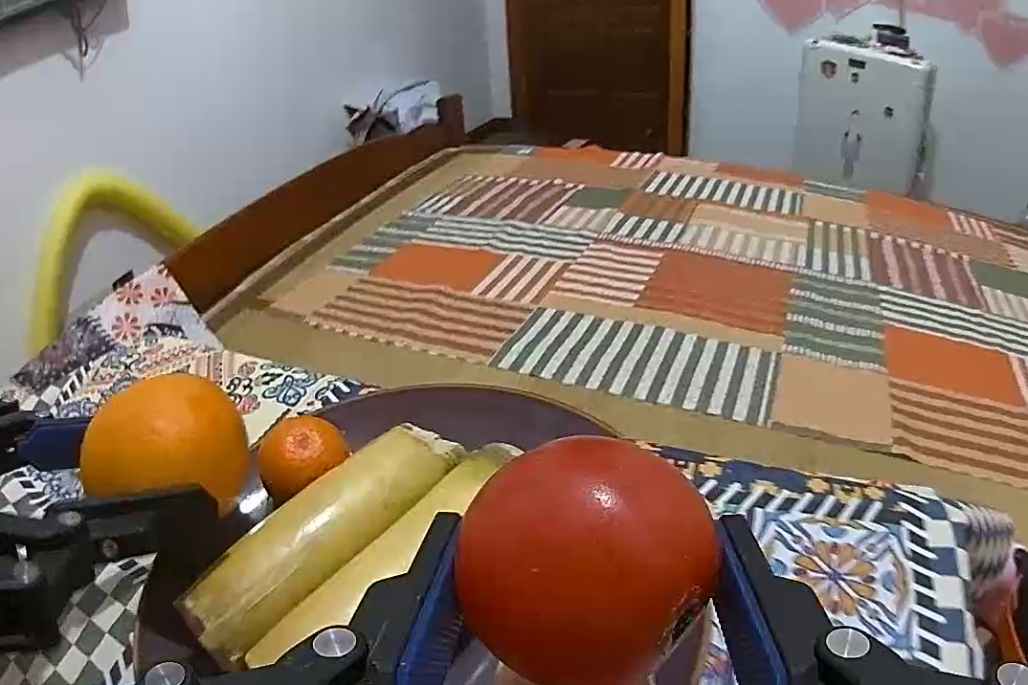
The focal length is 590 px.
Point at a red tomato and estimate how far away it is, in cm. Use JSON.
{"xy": [583, 557], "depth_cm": 8.9}
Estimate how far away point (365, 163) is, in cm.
102.2
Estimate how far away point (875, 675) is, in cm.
6.5
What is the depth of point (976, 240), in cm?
90.3
